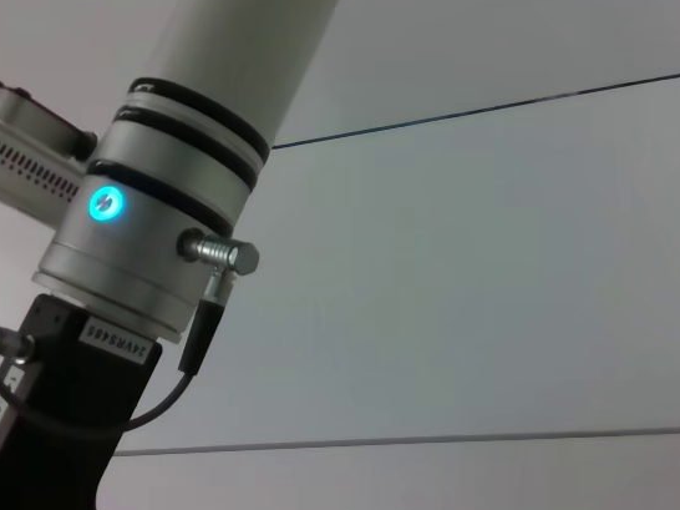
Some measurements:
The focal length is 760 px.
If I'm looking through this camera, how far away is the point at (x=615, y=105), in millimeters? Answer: 664 mm.
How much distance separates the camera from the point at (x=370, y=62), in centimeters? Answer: 68 cm.
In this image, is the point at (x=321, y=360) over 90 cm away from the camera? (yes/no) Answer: No.
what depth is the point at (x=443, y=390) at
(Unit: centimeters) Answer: 56 cm.
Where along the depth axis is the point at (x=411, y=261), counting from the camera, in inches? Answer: 25 in.
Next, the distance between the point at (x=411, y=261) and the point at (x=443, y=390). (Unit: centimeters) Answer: 12 cm.
